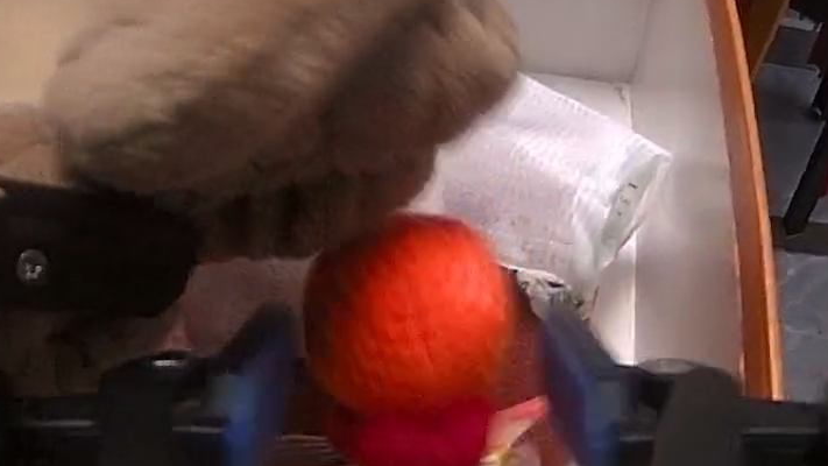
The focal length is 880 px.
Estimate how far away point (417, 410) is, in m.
0.132
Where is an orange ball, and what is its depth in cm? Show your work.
Position in the image: (410, 312)
Edge pixels: (304, 316), (513, 309)
Size in pixels = √((513 - 304)² + (316 - 309)²) = 209 px
Actual size ≈ 3.3 cm
Depth = focal length × actual size / size in pixels = 880 × 3.3 / 209 = 13.9 cm
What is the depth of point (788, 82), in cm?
135.9
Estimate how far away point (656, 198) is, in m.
0.274
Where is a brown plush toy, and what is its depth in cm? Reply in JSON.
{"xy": [281, 86], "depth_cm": 12.7}
